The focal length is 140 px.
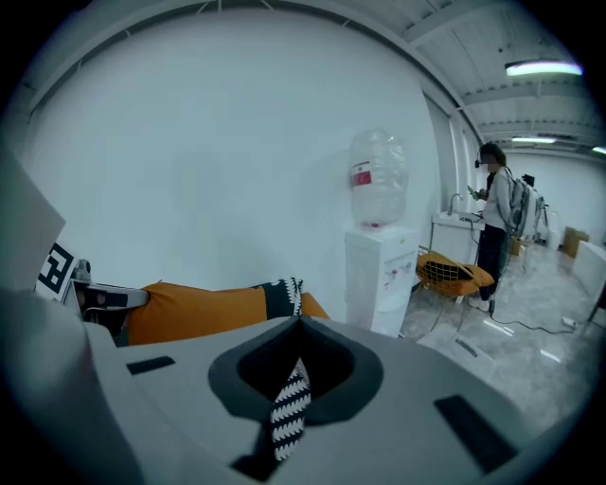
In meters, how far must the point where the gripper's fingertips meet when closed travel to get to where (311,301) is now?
0.645

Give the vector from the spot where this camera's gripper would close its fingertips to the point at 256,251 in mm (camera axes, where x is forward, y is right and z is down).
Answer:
(552, -212, -28)

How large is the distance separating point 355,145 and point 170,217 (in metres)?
0.911

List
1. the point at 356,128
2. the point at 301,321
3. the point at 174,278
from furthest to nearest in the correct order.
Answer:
1. the point at 356,128
2. the point at 174,278
3. the point at 301,321

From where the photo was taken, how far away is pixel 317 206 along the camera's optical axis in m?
0.706

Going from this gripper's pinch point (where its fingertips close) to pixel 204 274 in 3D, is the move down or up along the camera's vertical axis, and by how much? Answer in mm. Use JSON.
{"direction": "down", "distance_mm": 79}

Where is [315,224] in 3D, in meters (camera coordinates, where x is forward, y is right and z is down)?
(0.727, 0.069, -0.109)

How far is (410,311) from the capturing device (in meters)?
1.073

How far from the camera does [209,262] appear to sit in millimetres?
595

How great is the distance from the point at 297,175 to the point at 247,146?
0.265 m

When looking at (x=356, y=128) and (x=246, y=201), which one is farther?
(x=356, y=128)

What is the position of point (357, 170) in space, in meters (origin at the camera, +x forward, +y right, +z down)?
(0.598, 0.256, -0.355)

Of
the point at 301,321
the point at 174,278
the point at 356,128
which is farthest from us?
the point at 356,128

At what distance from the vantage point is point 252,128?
0.518m

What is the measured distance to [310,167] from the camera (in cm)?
64.7

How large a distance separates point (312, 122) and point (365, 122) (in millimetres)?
367

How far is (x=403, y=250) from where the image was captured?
592 millimetres

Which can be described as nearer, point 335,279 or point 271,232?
point 271,232

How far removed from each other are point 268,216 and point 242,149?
326 millimetres

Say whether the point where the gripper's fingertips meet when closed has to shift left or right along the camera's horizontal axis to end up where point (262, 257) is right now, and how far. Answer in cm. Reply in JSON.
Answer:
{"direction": "left", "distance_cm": 18.4}

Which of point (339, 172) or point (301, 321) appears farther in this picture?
point (339, 172)

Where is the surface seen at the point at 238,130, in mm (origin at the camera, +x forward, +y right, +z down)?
(500, -284, -513)

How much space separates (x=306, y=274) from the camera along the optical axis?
0.775 m

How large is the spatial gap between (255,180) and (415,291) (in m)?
1.800

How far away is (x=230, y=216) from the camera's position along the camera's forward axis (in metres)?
0.586

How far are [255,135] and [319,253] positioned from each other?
0.659m

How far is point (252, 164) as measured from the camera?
22.15 inches
